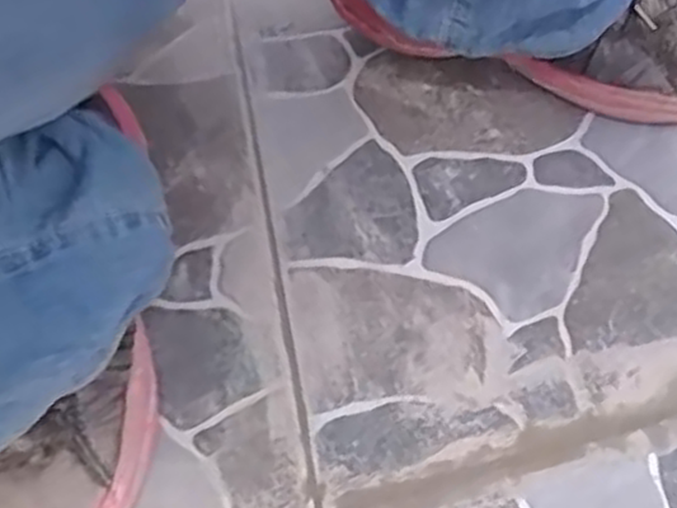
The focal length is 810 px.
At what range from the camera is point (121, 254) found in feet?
1.314

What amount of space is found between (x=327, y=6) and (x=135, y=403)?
0.365 metres

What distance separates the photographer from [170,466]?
1.483 feet

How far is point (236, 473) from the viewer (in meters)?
0.444

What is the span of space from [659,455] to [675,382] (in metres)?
0.042

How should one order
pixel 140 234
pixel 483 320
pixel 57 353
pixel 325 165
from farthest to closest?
pixel 325 165 → pixel 483 320 → pixel 140 234 → pixel 57 353

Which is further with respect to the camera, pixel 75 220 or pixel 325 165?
pixel 325 165

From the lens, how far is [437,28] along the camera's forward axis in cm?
48.8

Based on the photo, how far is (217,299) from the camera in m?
0.500

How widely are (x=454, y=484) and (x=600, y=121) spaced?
0.826 ft

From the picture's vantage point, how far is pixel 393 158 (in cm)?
52.9

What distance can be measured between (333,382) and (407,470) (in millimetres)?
65

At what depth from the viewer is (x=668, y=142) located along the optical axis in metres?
0.493

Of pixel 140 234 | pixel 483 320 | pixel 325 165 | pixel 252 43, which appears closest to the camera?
pixel 140 234

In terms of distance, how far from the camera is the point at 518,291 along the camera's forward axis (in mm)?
465

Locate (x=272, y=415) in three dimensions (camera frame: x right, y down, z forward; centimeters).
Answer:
(-3.2, 8.7, 45.4)

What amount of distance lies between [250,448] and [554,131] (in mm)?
273

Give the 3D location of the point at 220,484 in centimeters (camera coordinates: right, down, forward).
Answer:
(-5.7, 11.8, 44.3)

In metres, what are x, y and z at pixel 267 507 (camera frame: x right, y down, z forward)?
(-0.033, 0.128, 0.432)

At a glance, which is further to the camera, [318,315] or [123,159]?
[318,315]

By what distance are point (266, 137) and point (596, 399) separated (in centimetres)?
27.4

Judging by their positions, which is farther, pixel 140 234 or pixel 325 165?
pixel 325 165

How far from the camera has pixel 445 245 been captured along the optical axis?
490 millimetres
